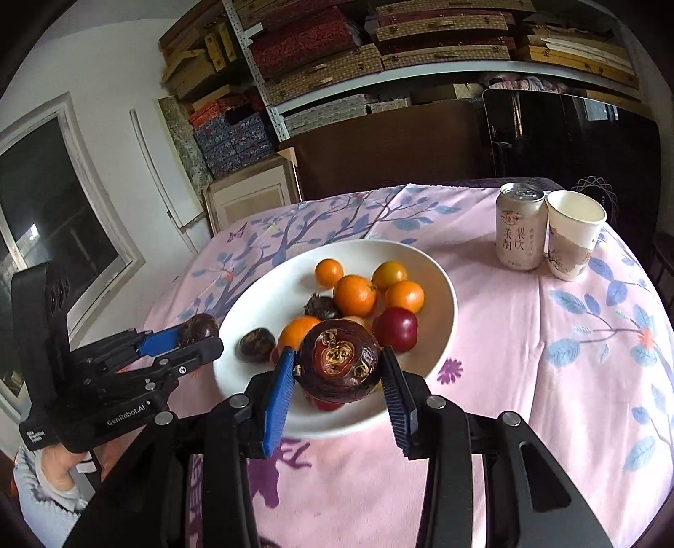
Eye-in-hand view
> From the camera's viewpoint, is the point at (384, 167) closer in than the point at (375, 431)? (Y/N)
N
> Depth to the point at (459, 236), please.
33 cm
> Need to know if the point at (226, 252) is further from the camera than the point at (183, 126). (Y/N)
N
> I'd like to know the distance between the point at (360, 193) and the point at (384, 167).
57 cm
